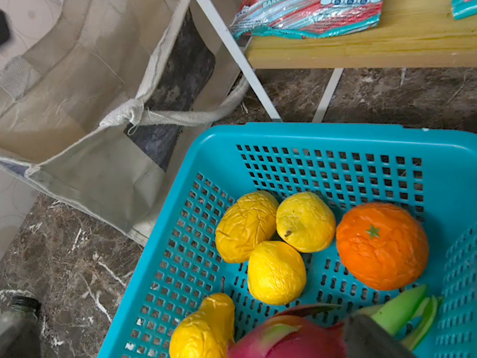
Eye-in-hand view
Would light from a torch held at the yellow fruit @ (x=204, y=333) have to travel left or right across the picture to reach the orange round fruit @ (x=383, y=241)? right
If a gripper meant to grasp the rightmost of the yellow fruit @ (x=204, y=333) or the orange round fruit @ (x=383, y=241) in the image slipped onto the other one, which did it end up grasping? the yellow fruit
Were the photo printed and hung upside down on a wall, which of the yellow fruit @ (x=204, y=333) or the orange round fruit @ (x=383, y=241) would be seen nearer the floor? the orange round fruit
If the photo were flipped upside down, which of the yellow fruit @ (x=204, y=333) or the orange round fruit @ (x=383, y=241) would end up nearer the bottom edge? the orange round fruit
